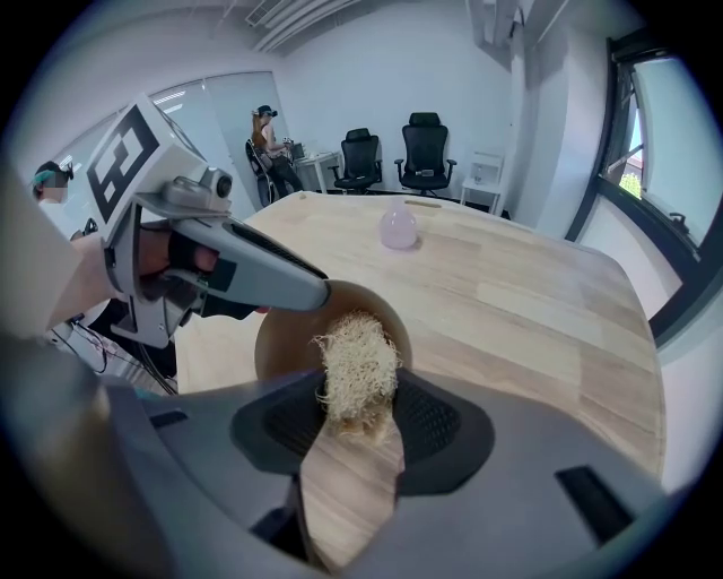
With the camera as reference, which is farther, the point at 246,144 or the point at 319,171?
the point at 319,171

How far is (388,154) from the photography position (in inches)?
77.24

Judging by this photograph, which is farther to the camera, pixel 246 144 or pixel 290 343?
pixel 246 144

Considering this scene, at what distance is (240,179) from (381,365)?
3.047m

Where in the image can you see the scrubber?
(357,360)

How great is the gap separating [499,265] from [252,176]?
282.2 centimetres

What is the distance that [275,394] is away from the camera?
0.190 feet

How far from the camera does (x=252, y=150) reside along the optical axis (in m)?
1.481

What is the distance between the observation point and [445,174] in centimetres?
174.1

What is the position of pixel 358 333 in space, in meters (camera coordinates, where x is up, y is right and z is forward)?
(-0.031, -0.002, 0.111)

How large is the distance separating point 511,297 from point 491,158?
2241 mm

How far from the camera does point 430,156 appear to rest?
5.377 feet

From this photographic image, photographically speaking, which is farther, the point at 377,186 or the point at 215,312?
the point at 377,186

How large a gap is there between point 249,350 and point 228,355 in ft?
0.138

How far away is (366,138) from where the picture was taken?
1849mm

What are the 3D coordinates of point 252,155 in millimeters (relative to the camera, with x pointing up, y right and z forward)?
(1563, -1297, 1535)

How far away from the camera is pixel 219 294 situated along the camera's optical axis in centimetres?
8.3

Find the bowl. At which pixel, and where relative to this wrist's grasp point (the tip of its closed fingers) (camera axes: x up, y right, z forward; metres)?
(282, 338), offset (0.010, -0.058, 0.024)

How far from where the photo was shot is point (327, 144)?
218.2 centimetres
